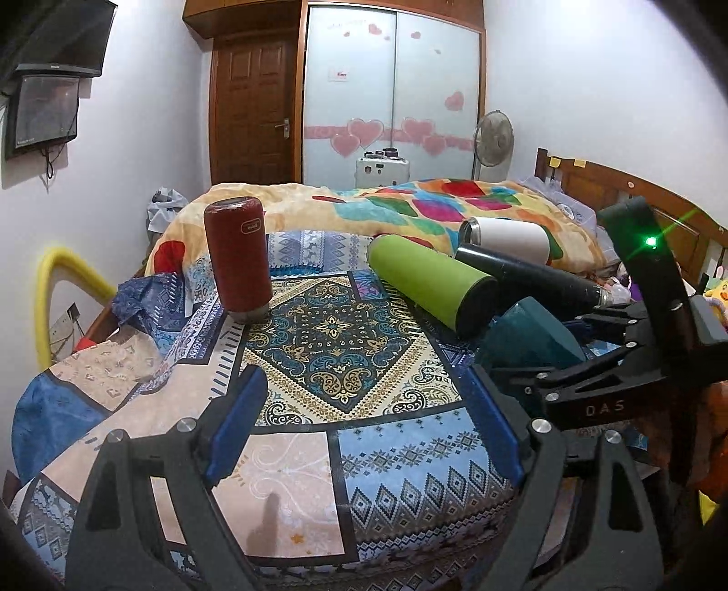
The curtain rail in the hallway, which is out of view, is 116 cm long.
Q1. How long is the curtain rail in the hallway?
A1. The curtain rail in the hallway is 116 cm long.

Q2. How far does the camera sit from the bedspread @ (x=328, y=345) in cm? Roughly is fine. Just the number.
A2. 25

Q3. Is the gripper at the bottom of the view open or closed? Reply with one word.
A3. Open

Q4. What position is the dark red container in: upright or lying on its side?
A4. Standing upright

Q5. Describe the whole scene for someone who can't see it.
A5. This is a bedroom, with a patterned cloth spread out in the foreground and several tumblers or bottles resting on it in colours such as red, green, black and white. A dark gripper reaches in from the bottom, and a second similar device is held at the right. Behind them are a bed with a bright quilt, a fan, a wooden door and a wardrobe decorated with pink hearts.

